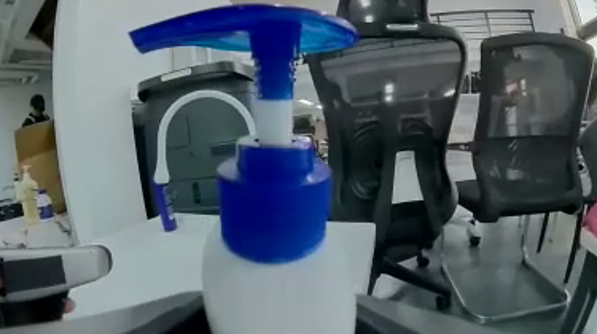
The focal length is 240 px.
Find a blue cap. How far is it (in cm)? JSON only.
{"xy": [276, 190], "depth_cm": 6.2}
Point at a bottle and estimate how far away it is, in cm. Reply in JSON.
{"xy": [279, 298], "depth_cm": 6.3}
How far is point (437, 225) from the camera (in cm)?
67.9
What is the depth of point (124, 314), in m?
0.07
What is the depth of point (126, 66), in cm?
88.2
